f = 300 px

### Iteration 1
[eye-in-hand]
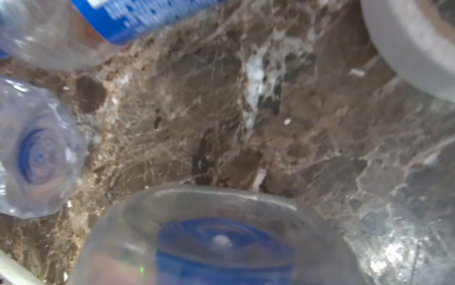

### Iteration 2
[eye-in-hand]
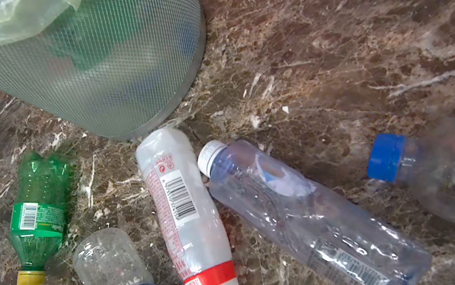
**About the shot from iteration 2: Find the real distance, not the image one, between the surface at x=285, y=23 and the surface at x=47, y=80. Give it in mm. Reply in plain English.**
Estimated: 238 mm.

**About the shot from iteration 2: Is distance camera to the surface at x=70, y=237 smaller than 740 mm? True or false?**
true

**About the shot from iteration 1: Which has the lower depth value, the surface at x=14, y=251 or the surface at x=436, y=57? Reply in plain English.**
The surface at x=436, y=57 is in front.

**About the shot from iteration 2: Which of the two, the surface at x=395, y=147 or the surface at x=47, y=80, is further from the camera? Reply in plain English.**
The surface at x=47, y=80 is farther.

